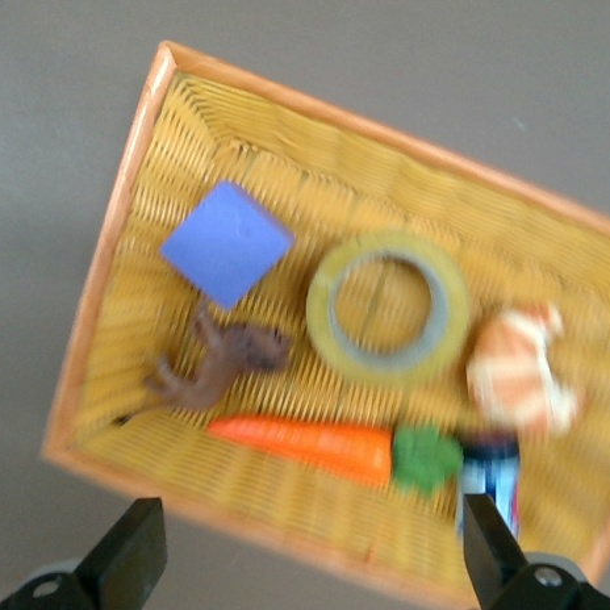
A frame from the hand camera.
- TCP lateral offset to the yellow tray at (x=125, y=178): left 12 centimetres
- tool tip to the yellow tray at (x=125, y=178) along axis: 16 centimetres
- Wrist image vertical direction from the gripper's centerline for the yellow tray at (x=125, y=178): up
